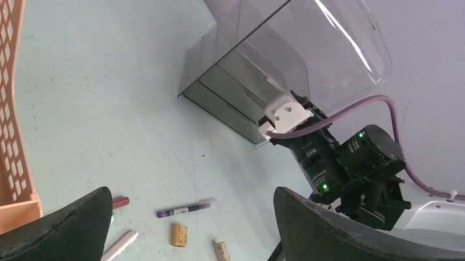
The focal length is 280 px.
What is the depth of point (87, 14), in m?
0.502
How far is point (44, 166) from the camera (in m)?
0.353
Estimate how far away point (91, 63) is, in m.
0.466
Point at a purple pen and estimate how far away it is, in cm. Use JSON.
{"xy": [207, 203], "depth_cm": 52.0}
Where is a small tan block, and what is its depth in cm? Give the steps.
Position in the image: (178, 229)
Endpoints: (179, 224), (179, 246)
Apparent size = 246 - 224 = 22 px
Real size ~ 3.3 cm
Depth = focal length * real size / apparent size = 280 * 3.3 / 22 = 42.0 cm
